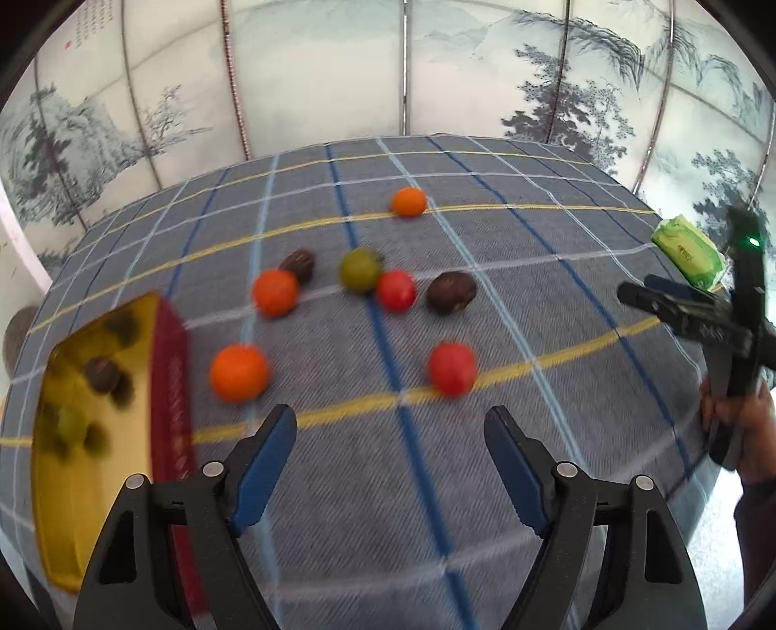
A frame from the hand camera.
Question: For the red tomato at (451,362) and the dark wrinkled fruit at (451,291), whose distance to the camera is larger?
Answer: My answer is the dark wrinkled fruit.

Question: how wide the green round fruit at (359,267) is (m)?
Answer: 0.034 m, roughly.

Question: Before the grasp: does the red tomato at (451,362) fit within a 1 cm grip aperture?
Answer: No.

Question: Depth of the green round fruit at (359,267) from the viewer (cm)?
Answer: Around 22.4 cm.

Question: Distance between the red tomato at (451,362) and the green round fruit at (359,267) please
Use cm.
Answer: Roughly 10.3 cm in a straight line.

